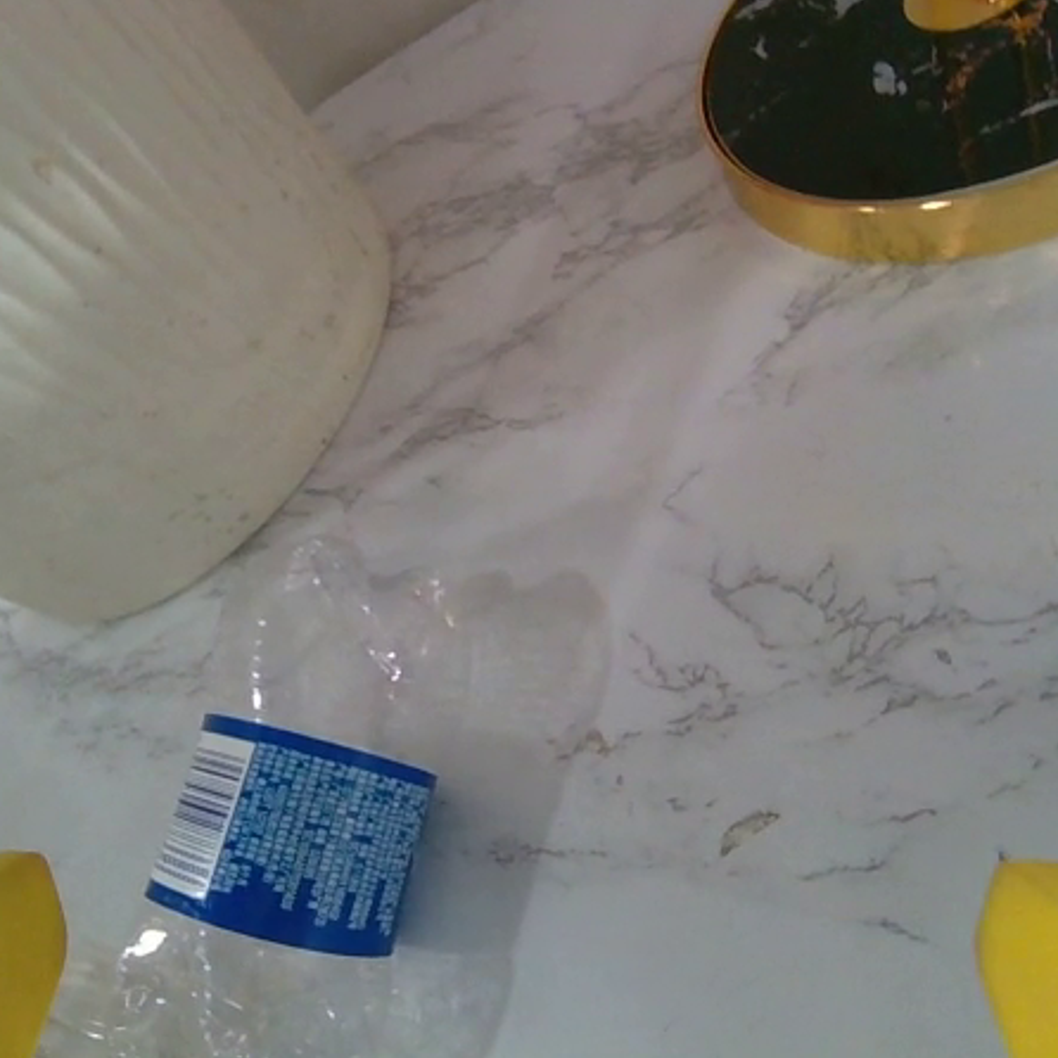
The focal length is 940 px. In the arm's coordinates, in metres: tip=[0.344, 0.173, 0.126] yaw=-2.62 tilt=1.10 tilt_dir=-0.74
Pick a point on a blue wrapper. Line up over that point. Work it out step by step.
Blue wrapper: at (326, 886)
Spot straight below the gripper: (830, 1027)
Error right in the image ≈ -0.089 m
Error up in the image ≈ 0.027 m
Image right, in the arm's axes = (cos(yaw), sin(yaw)) = (cos(-2.62), sin(-2.62)) = (-0.867, -0.498)
Image up, in the arm's axes = (-sin(yaw), cos(yaw)) = (0.498, -0.867)
Move = error right × image right + error up × image up = -0.089 × (-0.867, -0.498) + 0.027 × (0.498, -0.867) = (0.091, 0.021) m
New position = tip + move = (0.344, 0.173) + (0.091, 0.021) = (0.435, 0.194) m
Length of the move = √(0.091² + 0.021²) = 0.093 m
Lined up before moving (within 0.02 m)? 0.093 ≥ 0.02, so no
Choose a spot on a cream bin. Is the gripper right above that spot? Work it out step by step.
Cream bin: at (17, 281)
Spot straight below the gripper: (830, 1027)
Error right in the image ≈ -0.138 m
Error up in the image ≈ 0.161 m
Image right, in the arm's axes = (cos(yaw), sin(yaw)) = (cos(-2.62), sin(-2.62)) = (-0.867, -0.498)
Image up, in the arm's axes = (-sin(yaw), cos(yaw)) = (0.498, -0.867)
Move = error right × image right + error up × image up = -0.138 × (-0.867, -0.498) + 0.161 × (0.498, -0.867) = (0.200, -0.071) m
New position = tip + move = (0.344, 0.173) + (0.200, -0.071) = (0.544, 0.102) m
Length of the move = √(0.200² + (-0.071)²) = 0.212 m
Lined up (within 0.02 m)? 0.212 ≥ 0.02, so no
